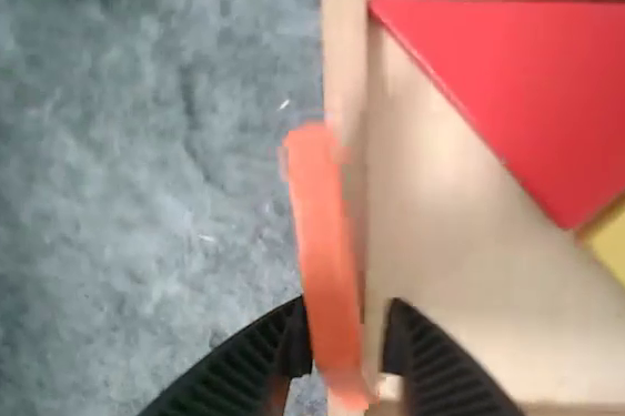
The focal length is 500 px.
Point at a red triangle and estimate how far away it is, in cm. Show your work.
Location: (577, 90)
Edges: (532, 194), (534, 1)
Span in the image = sqrt((534 - 532)^2 + (194 - 1)^2) = 193 px
Real span ≈ 4.2 cm
Distance = focal length * real span / span in the image = 500 * 4.2 / 193 = 10.9 cm
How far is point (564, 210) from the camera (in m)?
0.118
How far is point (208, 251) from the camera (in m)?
0.133
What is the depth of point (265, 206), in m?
0.129
